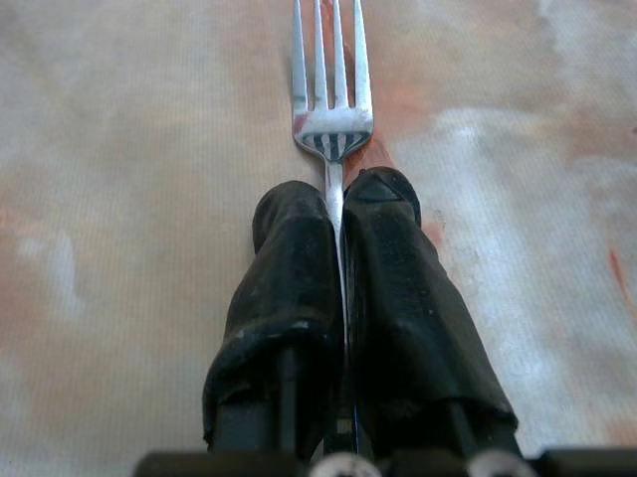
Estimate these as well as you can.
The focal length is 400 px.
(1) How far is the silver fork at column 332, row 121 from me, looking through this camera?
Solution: 0.111 metres.
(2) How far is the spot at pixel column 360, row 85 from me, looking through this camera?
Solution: 0.117 metres.
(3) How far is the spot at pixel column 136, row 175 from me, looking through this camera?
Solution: 0.113 metres.
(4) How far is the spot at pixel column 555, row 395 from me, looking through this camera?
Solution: 0.085 metres.
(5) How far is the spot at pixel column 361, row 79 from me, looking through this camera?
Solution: 0.118 metres.
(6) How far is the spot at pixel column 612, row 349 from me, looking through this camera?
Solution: 0.087 metres.
